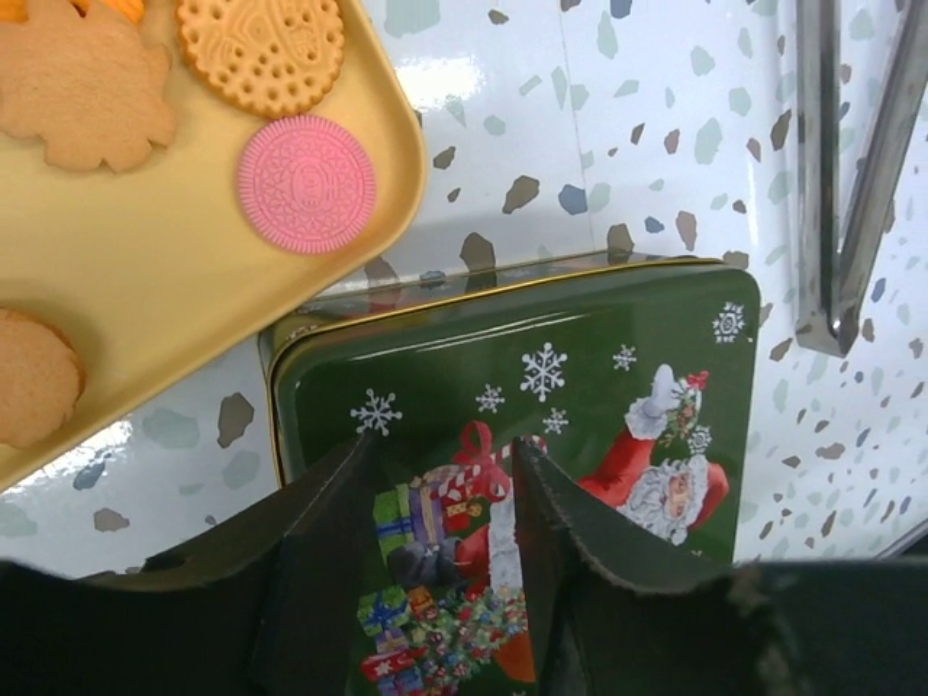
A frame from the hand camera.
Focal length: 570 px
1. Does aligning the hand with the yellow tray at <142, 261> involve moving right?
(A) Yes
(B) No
B
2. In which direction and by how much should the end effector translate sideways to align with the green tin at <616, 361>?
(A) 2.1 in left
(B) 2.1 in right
B
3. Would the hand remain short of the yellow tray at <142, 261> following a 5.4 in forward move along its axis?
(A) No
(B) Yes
A
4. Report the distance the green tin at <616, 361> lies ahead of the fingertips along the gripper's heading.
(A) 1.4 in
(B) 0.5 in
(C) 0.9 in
A
